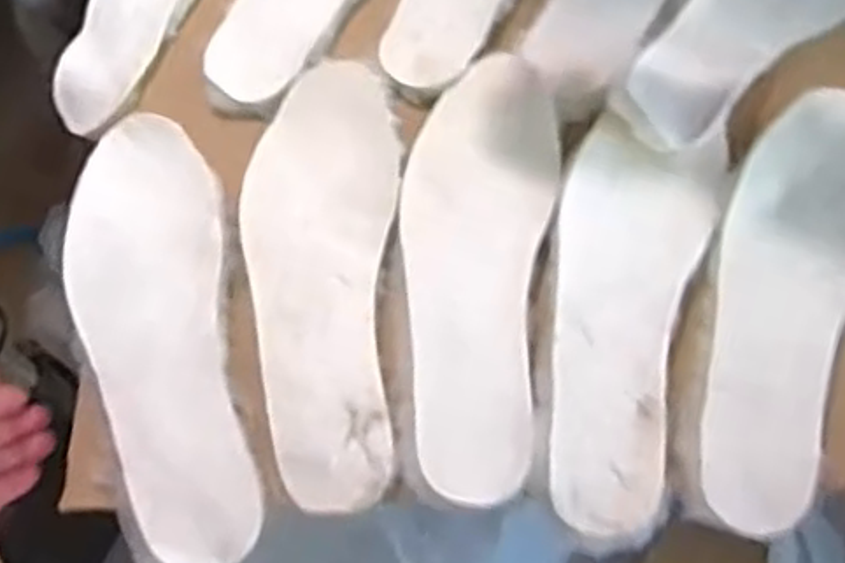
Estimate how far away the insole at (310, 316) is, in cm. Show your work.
Edges: (327, 61), (313, 514)
Actual size ≈ 27.2 cm
Size in the image = √((327 - 313)² + (514 - 61)²) = 453 px
Focal length ≈ 1040 px
Depth = focal length × actual size / size in the image = 1040 × 27.2 / 453 = 62.4 cm
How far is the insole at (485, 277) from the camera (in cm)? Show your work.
Edges: (499, 51), (452, 503)
Actual size ≈ 27.5 cm
Size in the image = √((499 - 452)² + (503 - 51)²) = 454 px
Depth = focal length × actual size / size in the image = 1040 × 27.5 / 454 = 63.0 cm
